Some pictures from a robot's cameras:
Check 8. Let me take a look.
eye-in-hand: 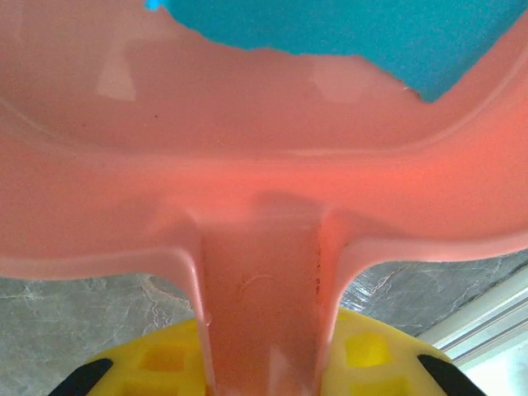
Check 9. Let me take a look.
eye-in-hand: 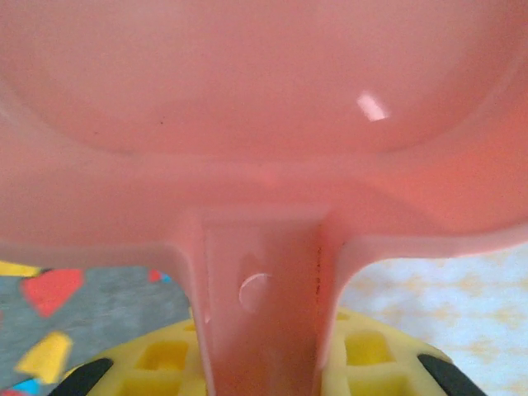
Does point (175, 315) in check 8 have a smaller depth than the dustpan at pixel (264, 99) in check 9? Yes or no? no
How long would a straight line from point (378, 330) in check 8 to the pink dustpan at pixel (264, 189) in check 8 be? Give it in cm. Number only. 4.0
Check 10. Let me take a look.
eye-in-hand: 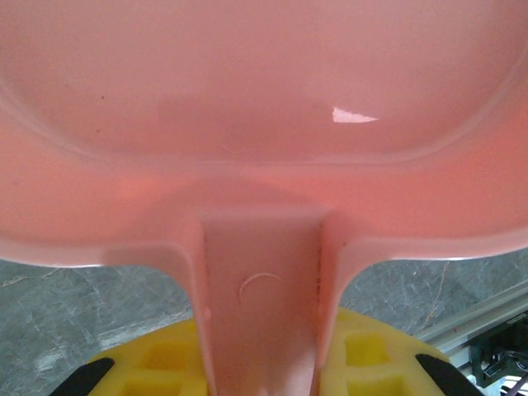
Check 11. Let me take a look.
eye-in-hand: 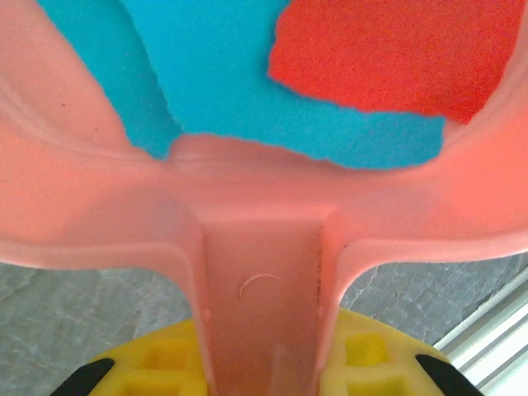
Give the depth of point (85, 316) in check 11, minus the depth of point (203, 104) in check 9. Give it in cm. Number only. 17.3
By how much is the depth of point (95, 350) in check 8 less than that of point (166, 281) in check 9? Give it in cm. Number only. 39.2
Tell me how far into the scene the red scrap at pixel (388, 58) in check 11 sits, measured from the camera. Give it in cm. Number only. 6.6
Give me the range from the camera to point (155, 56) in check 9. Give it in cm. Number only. 7.4
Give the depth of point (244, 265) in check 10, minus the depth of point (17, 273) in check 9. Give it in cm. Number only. -26.3
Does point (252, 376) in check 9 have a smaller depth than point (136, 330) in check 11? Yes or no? yes
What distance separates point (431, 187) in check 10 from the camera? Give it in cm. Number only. 7.0
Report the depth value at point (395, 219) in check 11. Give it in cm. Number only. 6.2
